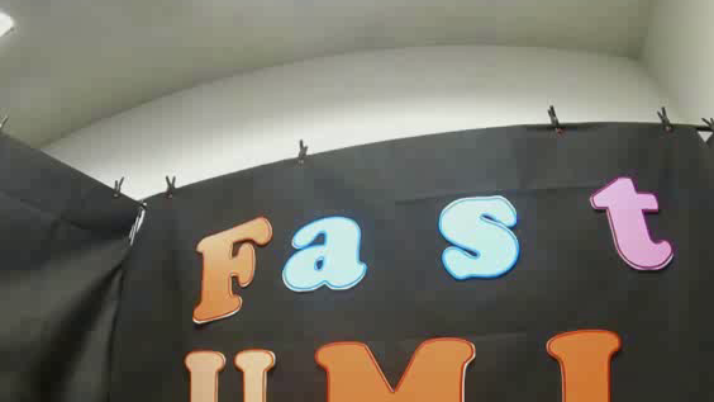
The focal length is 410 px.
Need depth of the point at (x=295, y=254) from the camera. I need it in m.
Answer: 1.130 meters
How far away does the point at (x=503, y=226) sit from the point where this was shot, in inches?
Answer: 38.5 inches
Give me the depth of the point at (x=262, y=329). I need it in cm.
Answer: 100.8 centimeters
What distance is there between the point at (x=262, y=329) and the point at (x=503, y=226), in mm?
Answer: 681 millimeters
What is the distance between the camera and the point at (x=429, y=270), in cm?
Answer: 96.1 centimeters
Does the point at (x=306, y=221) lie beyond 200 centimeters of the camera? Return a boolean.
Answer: false
